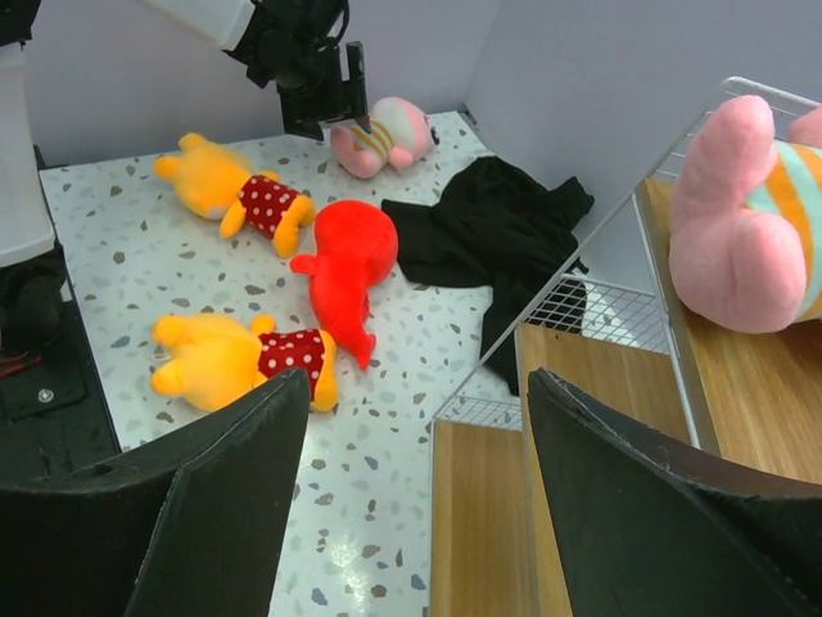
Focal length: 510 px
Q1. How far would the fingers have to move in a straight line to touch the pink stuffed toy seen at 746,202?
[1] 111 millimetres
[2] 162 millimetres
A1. 2

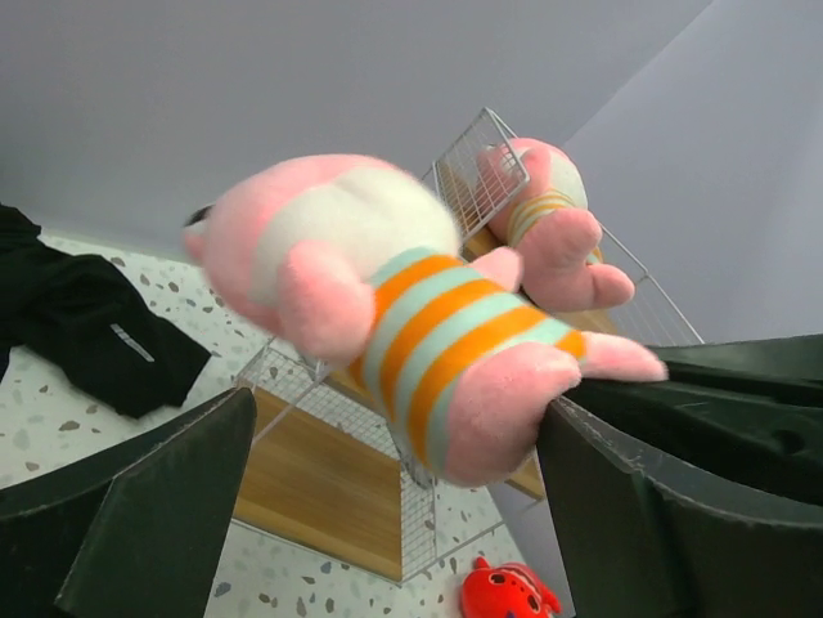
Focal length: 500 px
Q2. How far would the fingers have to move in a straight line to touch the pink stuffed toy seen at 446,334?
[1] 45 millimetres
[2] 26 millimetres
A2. 2

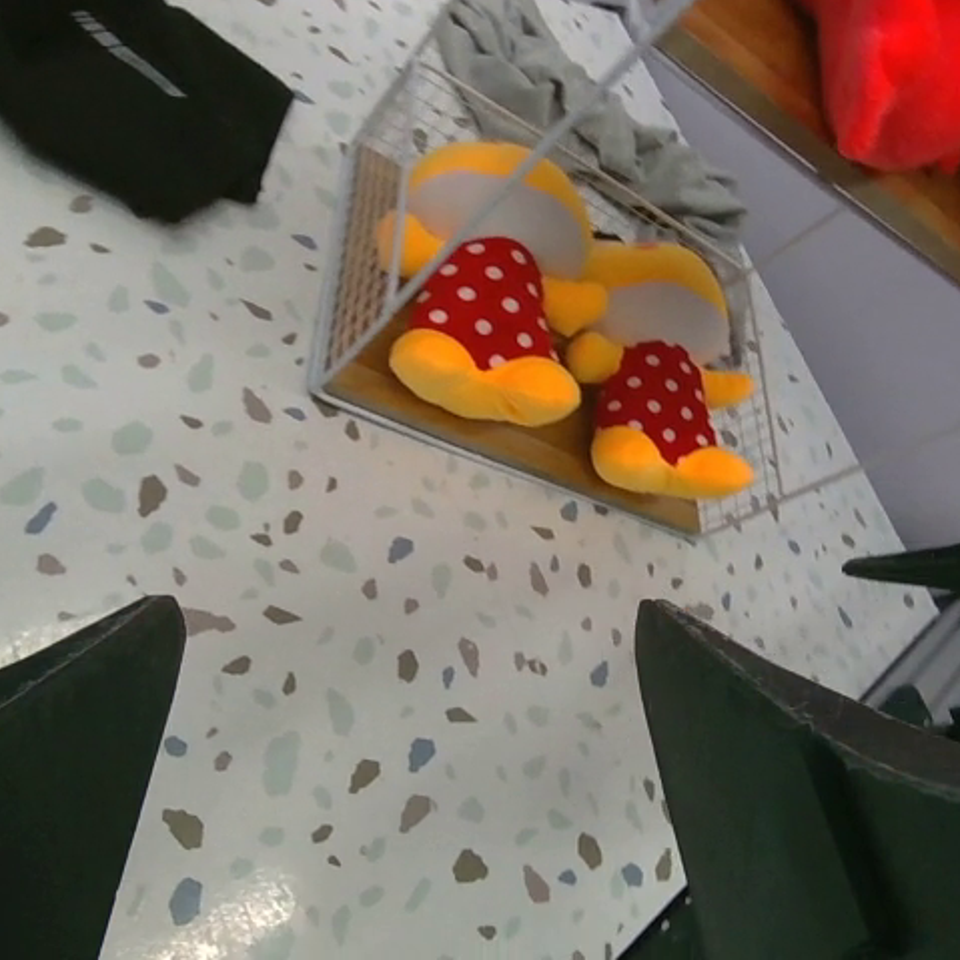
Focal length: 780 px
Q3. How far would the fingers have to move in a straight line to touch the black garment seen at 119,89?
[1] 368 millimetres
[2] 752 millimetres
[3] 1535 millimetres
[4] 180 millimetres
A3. 1

